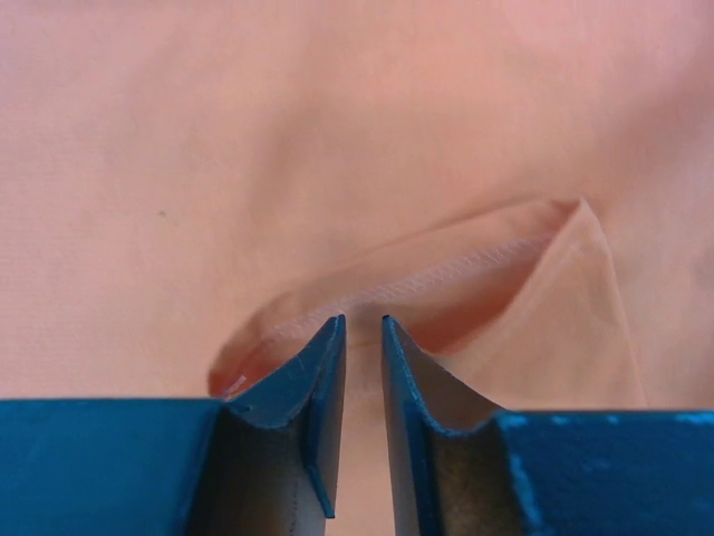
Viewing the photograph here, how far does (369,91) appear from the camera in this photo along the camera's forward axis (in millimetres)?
149

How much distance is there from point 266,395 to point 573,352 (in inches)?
4.85

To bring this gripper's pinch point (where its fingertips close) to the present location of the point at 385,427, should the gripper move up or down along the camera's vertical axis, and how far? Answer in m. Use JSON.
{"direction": "down", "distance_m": 0.043}

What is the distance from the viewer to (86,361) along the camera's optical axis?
0.596 ft

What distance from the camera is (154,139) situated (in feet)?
0.52

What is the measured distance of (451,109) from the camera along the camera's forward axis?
0.15 metres

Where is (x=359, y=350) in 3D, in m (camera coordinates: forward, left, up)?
(0.167, 0.002, -0.028)

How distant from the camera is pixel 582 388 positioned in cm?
16.3

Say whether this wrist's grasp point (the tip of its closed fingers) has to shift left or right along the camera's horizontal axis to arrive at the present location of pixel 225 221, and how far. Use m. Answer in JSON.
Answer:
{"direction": "left", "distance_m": 0.051}

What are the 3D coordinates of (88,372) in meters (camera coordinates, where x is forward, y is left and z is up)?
(0.183, 0.117, -0.041)

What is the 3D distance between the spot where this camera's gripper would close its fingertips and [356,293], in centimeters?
1.7

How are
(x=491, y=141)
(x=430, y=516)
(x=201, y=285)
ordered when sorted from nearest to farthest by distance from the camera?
(x=430, y=516)
(x=491, y=141)
(x=201, y=285)

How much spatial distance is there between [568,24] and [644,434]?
148 millimetres

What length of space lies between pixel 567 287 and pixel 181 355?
15.1 cm

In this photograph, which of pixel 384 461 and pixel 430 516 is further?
pixel 384 461

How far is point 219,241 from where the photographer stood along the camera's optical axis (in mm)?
165

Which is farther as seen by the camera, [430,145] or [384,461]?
[384,461]

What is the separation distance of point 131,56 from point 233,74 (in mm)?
37

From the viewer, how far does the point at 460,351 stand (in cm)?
16.1

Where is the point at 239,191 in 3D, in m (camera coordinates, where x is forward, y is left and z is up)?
(0.160, 0.046, 0.030)

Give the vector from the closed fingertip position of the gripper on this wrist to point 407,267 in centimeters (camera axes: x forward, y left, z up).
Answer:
(0.9, -1.6, 2.1)

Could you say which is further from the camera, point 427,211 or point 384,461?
point 384,461

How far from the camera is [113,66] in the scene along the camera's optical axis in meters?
0.15

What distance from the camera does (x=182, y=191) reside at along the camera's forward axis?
0.532 ft

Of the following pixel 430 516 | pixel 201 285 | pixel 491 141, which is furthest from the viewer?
pixel 201 285

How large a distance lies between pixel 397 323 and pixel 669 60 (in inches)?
4.79

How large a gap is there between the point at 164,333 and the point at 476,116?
0.14m
